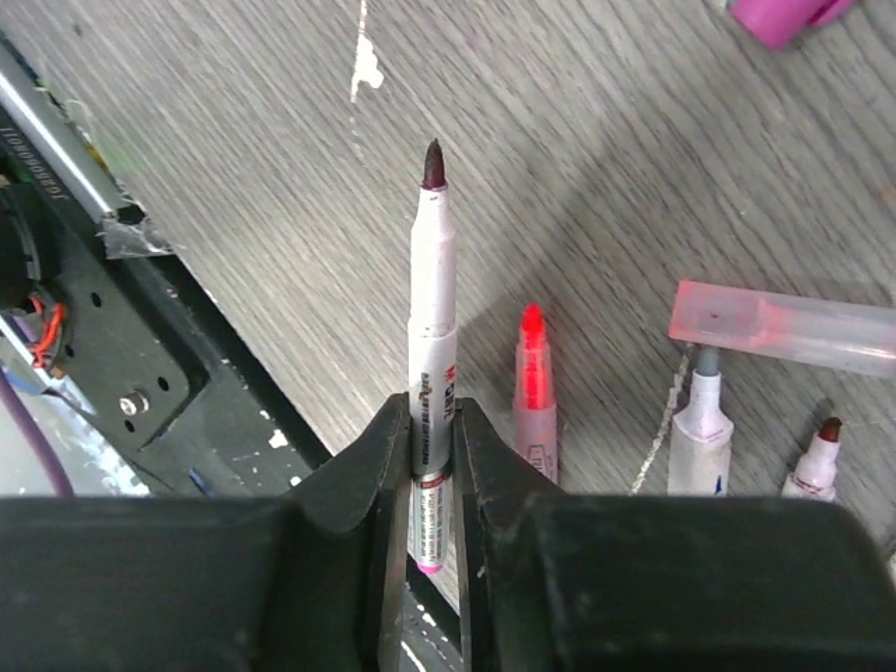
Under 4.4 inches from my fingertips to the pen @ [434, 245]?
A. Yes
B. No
A.
